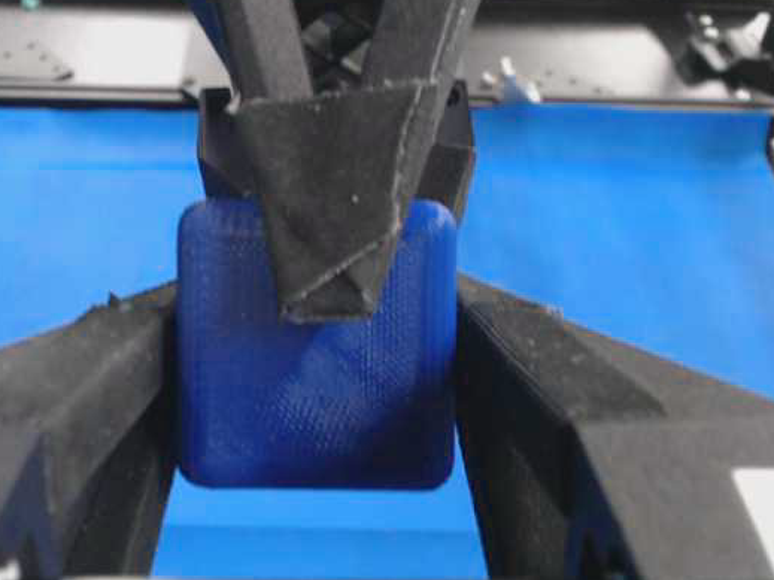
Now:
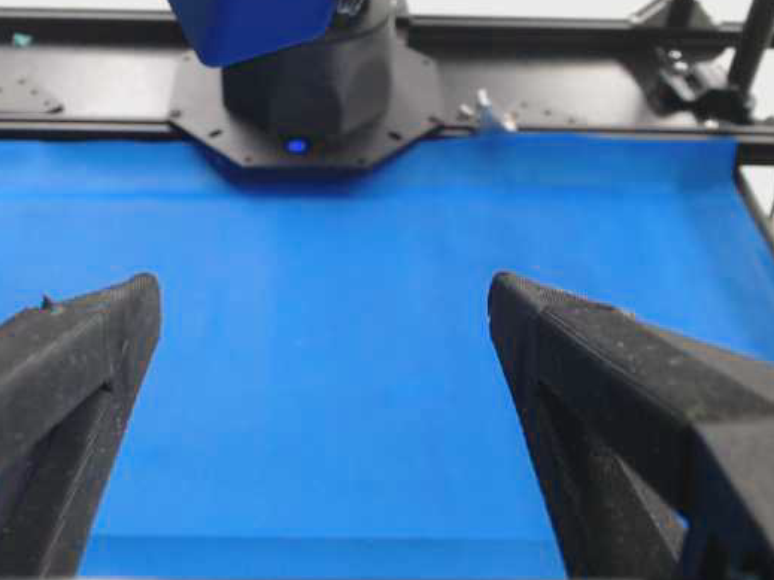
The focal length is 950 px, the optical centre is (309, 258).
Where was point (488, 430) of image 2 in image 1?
hidden
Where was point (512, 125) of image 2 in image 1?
[536, 95]
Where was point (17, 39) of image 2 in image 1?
[25, 1]
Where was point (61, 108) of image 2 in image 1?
[71, 74]
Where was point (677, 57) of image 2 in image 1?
[708, 23]
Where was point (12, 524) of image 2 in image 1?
on the gripper
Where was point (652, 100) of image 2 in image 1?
[681, 69]
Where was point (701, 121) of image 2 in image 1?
[732, 92]
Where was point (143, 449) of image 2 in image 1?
hidden
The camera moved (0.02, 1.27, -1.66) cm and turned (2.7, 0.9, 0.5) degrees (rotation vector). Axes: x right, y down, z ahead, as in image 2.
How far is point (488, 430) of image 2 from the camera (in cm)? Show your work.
In image 1: hidden, so can't triangulate
Depth ≈ 50.8 cm
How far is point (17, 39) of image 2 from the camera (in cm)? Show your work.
In image 1: (25, 1)
Lens distortion: small
Corrected for the turn = (25, 1) rotated by (-2.7, -0.9, -0.5) degrees = (10, 50)
Disparity in y = 50 - 39 = 11 px
Pixels from centre = 50 - 258 = -208 px
Depth = (focal length * move down - pixels from centre * move ahead) / disparity = (950 * 1.27 - (-208) * (-1.66)) / 11 = (1206.5 - 345.28) / 11 = 861.22 / 11 = 78.3 cm
